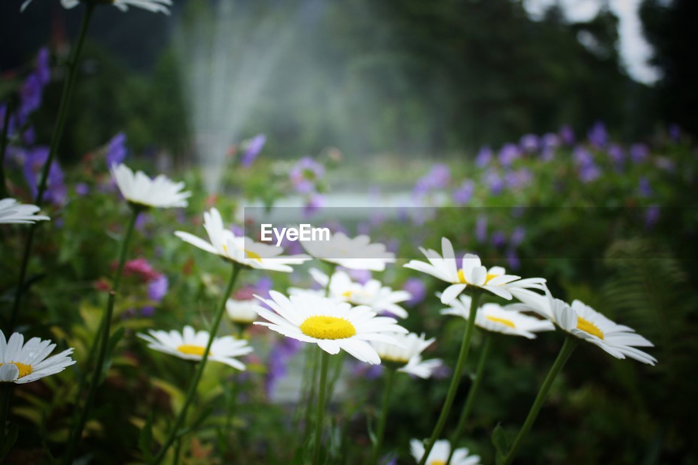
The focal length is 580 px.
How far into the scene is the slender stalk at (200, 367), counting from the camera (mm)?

234

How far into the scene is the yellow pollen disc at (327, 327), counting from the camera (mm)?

215

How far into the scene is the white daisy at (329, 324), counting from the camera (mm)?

220

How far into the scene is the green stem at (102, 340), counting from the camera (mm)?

236

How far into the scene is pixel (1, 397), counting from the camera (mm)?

193

